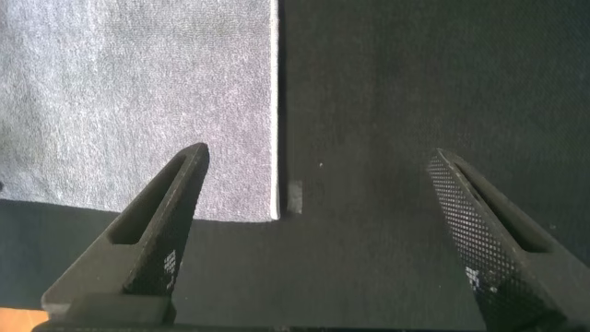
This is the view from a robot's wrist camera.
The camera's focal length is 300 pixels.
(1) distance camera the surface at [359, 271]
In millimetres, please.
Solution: 278mm
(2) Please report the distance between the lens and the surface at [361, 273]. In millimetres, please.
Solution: 278mm
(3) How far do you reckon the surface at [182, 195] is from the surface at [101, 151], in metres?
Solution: 0.256m
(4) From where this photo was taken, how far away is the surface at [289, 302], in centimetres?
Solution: 30.2cm
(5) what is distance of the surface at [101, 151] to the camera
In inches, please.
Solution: 11.8in
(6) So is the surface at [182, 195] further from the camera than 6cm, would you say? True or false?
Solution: True
